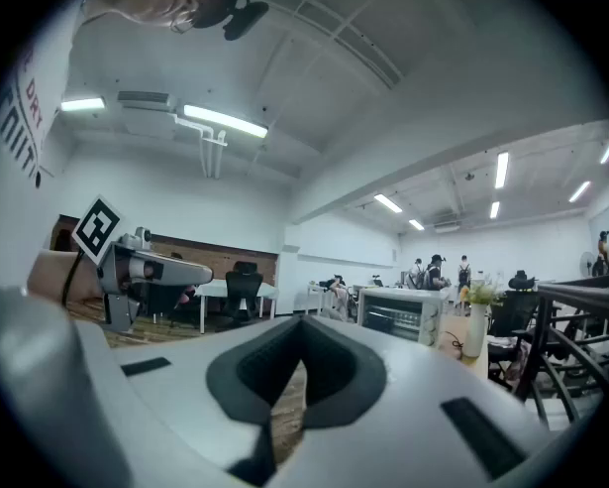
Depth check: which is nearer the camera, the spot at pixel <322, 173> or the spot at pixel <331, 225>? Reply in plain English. The spot at pixel <322, 173> is closest.
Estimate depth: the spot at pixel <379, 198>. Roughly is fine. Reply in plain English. 3.2 meters, roughly.
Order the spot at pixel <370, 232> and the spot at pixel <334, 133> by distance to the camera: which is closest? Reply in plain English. The spot at pixel <334, 133> is in front.
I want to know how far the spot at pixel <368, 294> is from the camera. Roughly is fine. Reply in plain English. Maybe 0.7 meters.
